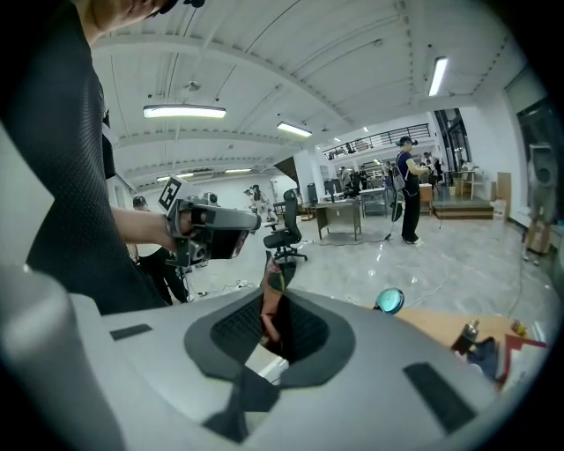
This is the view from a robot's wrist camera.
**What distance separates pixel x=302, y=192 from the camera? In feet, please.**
Estimated at 16.4 ft.

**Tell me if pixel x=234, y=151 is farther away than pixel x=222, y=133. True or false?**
True

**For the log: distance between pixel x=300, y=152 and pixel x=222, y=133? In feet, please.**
10.1 ft or so.

